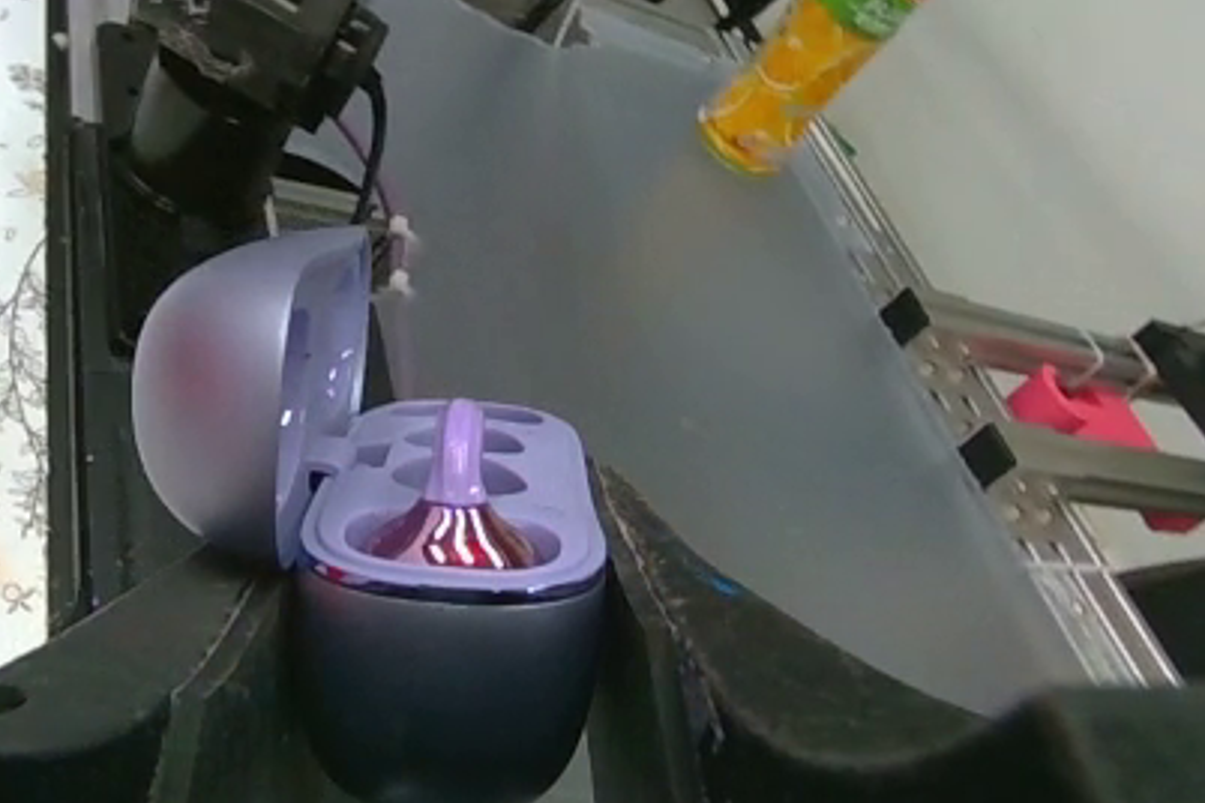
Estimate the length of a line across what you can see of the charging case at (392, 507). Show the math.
Real span ~ 5.3 cm
Opposite edges: (236, 250), (556, 777)
Span in pixels = sqrt((556 - 236)**2 + (777 - 250)**2) = 617 px
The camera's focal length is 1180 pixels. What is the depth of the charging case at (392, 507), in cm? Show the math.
Distance = focal length * real span / span in pixels = 1180 * 5.3 / 617 = 10.1 cm
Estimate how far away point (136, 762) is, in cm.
6.0
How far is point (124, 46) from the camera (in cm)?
53.6
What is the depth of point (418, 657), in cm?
9.2
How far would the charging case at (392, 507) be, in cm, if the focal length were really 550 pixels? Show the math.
Distance = focal length * real span / span in pixels = 550 * 5.3 / 617 = 4.7 cm
